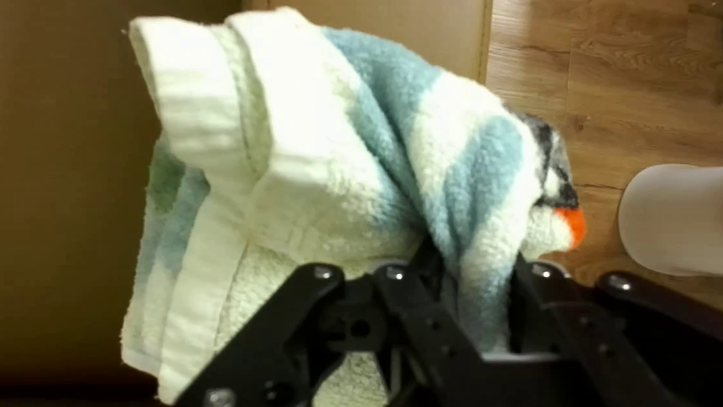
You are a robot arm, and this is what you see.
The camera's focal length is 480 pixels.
distance camera the surface at (670, 82)
A rough figure will do. Say it as you would aloud.
forty inches

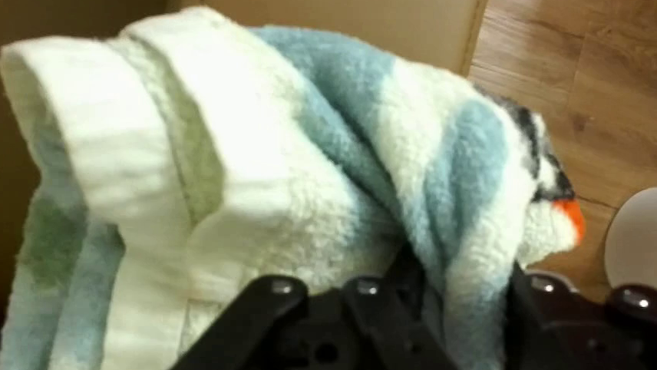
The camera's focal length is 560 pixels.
distance camera the surface at (559, 222)
A rough figure will do. Say it as you would aloud.
six inches

